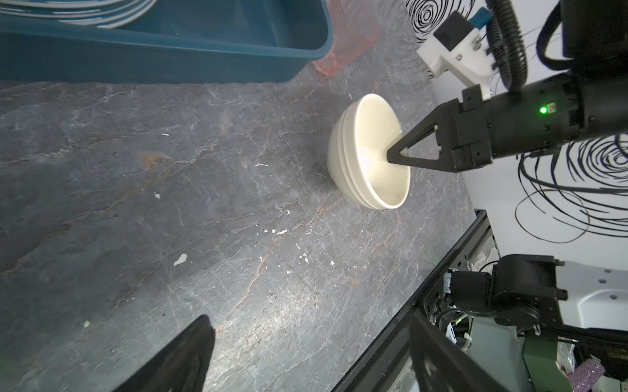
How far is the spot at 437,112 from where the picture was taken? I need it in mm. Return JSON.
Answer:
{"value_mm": 225}
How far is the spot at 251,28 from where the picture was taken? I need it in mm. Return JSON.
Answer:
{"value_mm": 266}
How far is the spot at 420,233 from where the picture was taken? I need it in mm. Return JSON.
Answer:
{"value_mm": 402}
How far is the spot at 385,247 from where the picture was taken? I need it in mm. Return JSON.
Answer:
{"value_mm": 340}
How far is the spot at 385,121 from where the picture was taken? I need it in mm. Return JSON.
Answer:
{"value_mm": 263}
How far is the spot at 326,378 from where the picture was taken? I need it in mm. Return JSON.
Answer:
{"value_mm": 242}
